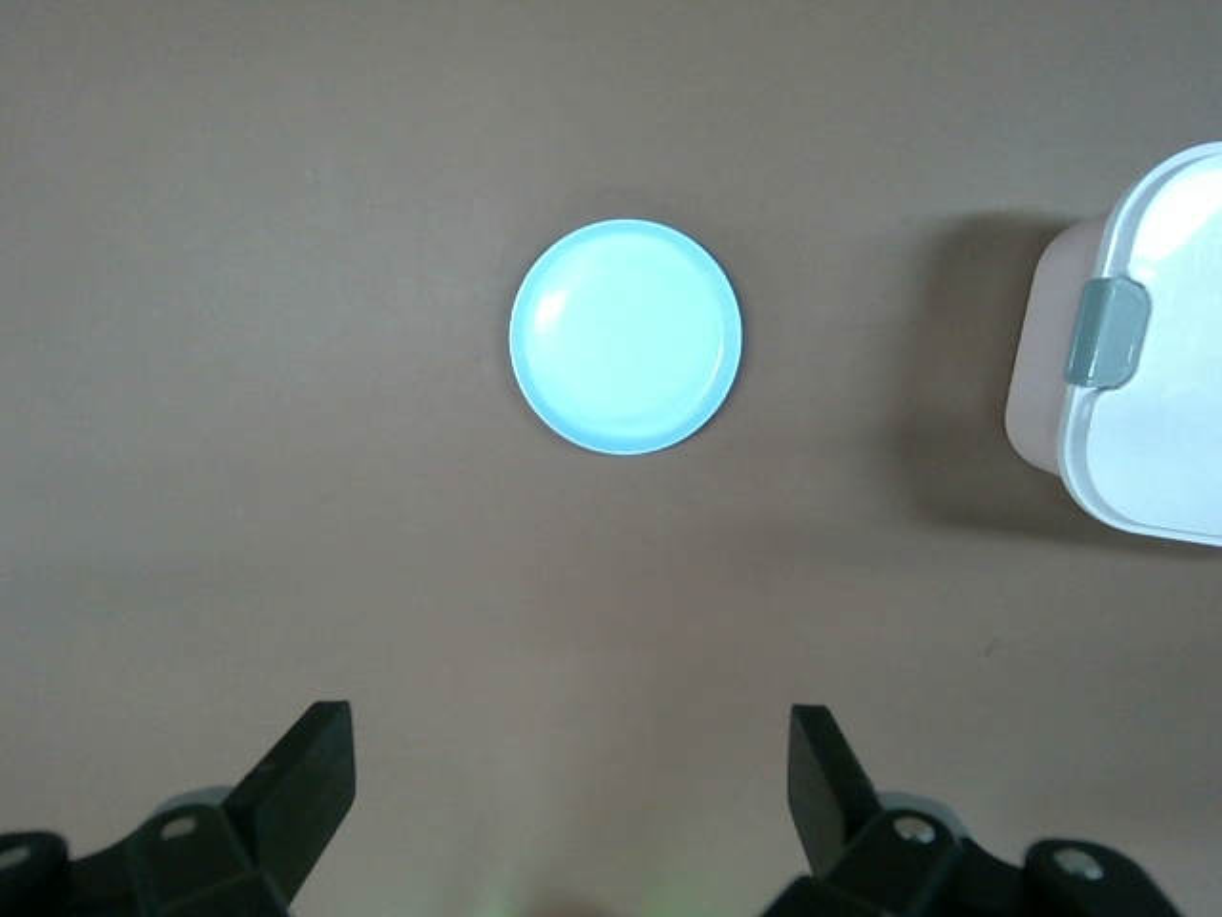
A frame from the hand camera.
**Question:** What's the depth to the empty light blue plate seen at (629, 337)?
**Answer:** 23.7 in

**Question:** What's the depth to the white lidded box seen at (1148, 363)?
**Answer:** 17.6 in

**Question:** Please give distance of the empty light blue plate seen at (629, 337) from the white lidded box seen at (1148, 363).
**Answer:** 13.9 in

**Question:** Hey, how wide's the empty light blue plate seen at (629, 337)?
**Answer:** 7.4 in

